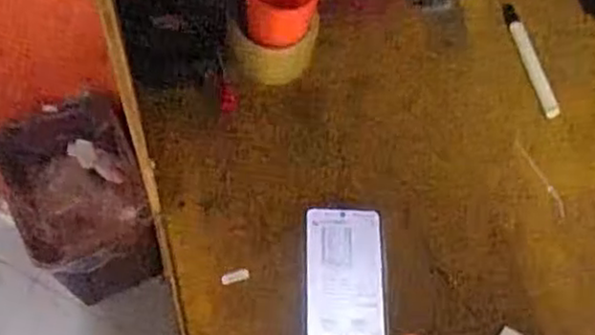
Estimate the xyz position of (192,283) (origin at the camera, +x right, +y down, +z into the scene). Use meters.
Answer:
(-0.095, 0.106, 0.659)

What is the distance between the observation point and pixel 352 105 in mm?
779

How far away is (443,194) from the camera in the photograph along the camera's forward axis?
2.431 ft

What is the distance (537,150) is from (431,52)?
158mm

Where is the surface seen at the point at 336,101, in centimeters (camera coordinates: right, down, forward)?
(4.1, -7.0, 77.9)

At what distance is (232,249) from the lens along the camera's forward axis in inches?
26.96

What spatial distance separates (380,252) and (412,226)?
5.7cm

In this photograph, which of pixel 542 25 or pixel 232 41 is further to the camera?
pixel 542 25

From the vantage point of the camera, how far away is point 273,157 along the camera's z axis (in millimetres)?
731

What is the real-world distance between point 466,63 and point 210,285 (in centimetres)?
37.7

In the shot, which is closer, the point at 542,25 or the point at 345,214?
the point at 345,214

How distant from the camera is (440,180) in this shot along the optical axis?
747mm

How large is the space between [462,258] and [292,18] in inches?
11.22

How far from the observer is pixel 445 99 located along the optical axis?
793 mm

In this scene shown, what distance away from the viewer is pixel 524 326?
684 millimetres

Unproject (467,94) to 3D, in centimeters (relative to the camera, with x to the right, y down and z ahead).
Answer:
(18.4, -7.9, 79.6)

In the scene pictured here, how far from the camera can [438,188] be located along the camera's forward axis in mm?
743

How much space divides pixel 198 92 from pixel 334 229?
0.194 metres

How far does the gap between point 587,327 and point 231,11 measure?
0.455 metres

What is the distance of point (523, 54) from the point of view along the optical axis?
81.6cm
